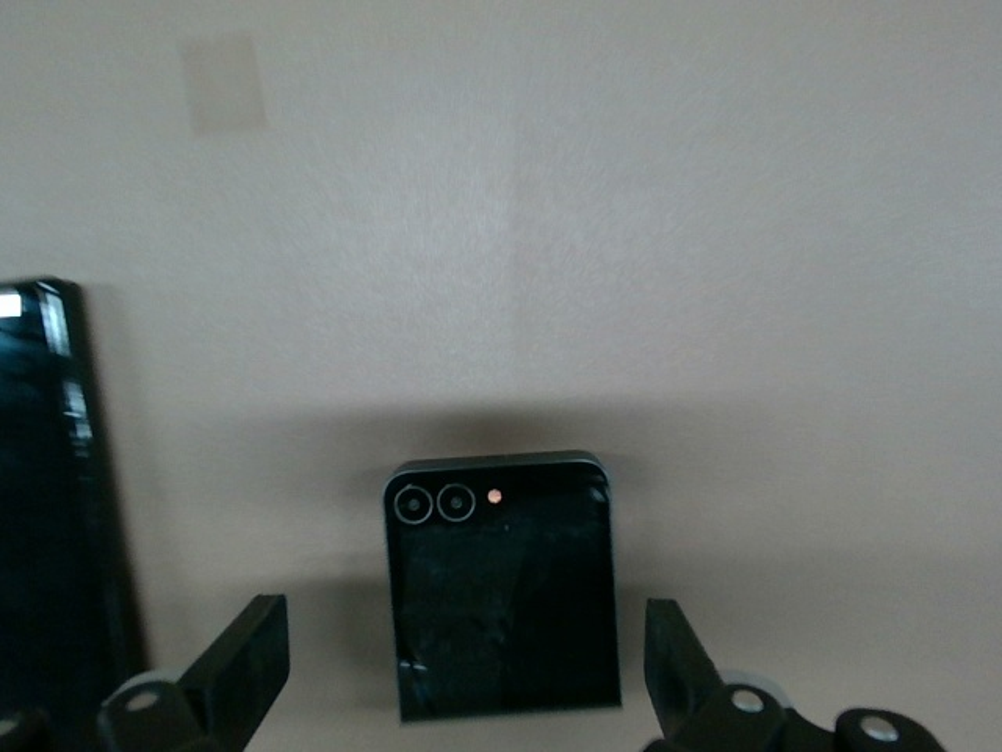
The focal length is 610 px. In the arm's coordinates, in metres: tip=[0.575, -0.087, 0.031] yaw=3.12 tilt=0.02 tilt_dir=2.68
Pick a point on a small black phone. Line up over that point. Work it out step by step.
Small black phone: at (498, 541)
Where the gripper would land: (470, 580)
Offset right in the picture ≈ 0.009 m
Offset up in the picture ≈ 0.012 m
Picture right, in the arm's axes = (cos(yaw), sin(yaw)) = (cos(3.12), sin(3.12)) = (-1.000, 0.022)
Picture up, in the arm's axes = (-sin(yaw), cos(yaw)) = (-0.022, -1.000)
Move = offset right × picture right + offset up × picture up = 0.009 × (-1.000, 0.022) + 0.012 × (-0.022, -1.000) = (-0.009, -0.012) m
Goal = tip + move = (0.575, -0.087) + (-0.009, -0.012) = (0.566, -0.099) m
Distance to move = √((-0.009)² + (-0.012)²) = 0.015 m
Lined up before the move (within 0.02 m)? 0.015 < 0.02, so yes
